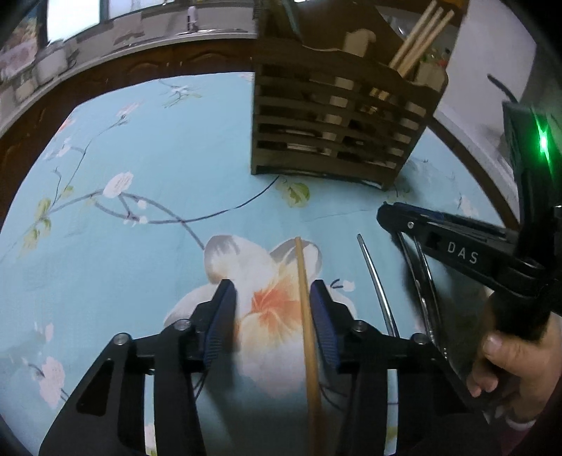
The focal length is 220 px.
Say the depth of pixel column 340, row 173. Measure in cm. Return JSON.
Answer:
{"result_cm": 18.5}
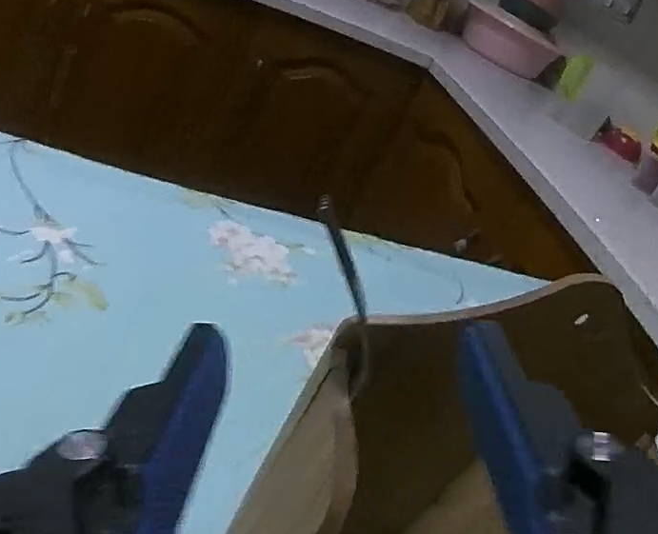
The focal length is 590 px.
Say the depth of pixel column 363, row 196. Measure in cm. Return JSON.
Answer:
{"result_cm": 130.8}
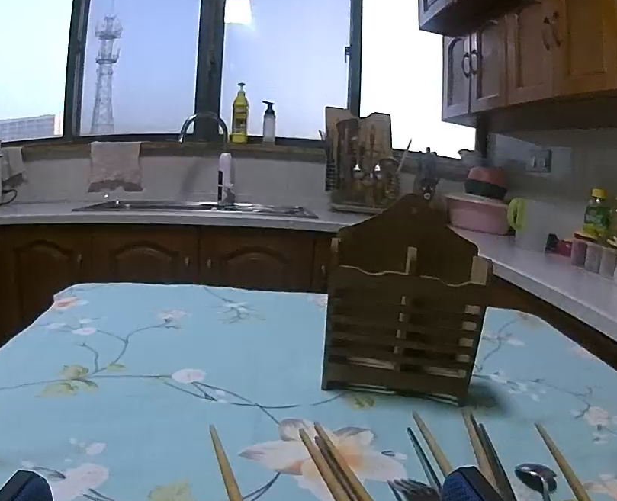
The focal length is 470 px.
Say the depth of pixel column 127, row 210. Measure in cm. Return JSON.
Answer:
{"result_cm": 143.2}
